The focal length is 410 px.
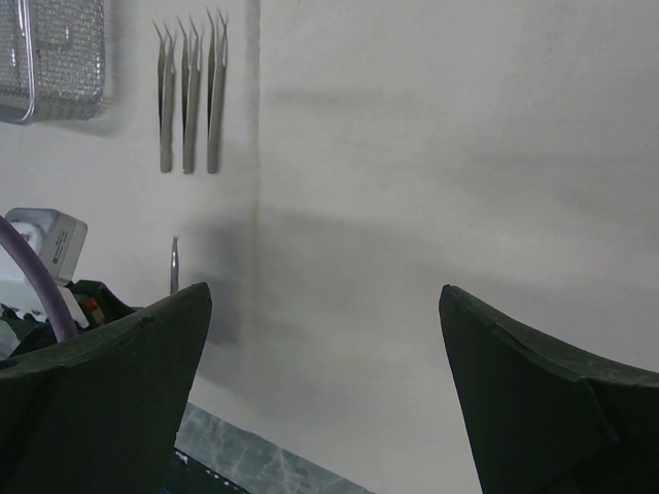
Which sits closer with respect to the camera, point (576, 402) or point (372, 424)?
point (576, 402)

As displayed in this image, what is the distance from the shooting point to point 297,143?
0.287 meters

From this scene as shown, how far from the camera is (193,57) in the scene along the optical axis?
0.316 m

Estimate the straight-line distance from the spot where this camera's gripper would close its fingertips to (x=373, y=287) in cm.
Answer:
13.3

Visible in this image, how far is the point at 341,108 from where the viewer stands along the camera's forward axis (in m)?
0.266

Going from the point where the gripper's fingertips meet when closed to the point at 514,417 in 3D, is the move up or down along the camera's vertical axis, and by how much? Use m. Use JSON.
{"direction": "down", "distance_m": 0.019}

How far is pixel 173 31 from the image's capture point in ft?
1.060

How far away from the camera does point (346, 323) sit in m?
0.294

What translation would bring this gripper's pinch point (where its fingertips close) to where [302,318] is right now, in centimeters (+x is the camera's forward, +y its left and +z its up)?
(16.4, 2.2, -3.8)

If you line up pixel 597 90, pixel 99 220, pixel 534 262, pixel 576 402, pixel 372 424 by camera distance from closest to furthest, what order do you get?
pixel 576 402 < pixel 597 90 < pixel 534 262 < pixel 372 424 < pixel 99 220

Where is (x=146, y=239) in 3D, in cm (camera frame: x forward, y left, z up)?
(38.7, 18.3, 0.5)

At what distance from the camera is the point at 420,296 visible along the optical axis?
0.263 meters

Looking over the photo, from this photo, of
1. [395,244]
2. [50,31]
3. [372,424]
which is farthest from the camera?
[50,31]

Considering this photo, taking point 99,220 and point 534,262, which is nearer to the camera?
point 534,262

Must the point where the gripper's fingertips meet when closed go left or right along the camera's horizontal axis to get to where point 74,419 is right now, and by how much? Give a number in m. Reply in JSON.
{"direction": "left", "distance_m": 0.044}

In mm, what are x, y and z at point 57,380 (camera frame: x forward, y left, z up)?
(70, 49, -24)

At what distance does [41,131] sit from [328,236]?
37.3 cm

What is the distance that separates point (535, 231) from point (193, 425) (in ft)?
1.213

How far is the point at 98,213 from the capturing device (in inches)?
16.44

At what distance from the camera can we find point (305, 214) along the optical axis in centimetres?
29.5

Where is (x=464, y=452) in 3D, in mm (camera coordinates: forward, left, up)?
(268, -85, -138)

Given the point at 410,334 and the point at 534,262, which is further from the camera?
the point at 410,334

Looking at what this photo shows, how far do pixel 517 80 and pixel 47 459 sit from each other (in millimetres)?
241

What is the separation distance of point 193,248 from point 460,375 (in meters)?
0.288

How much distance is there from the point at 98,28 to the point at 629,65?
1.340 ft

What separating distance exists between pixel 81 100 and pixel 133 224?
0.121 meters

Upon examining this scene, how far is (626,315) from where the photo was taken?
0.209 meters
